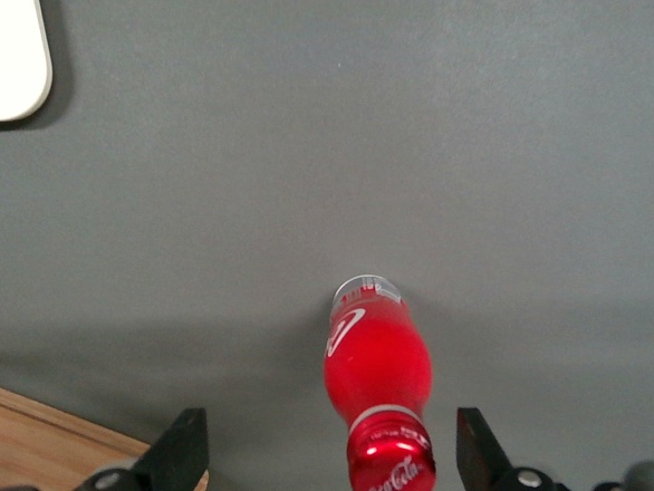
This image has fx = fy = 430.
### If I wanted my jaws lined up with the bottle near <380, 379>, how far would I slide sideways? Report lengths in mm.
right by 20 mm

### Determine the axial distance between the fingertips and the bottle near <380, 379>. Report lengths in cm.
about 1.5 cm

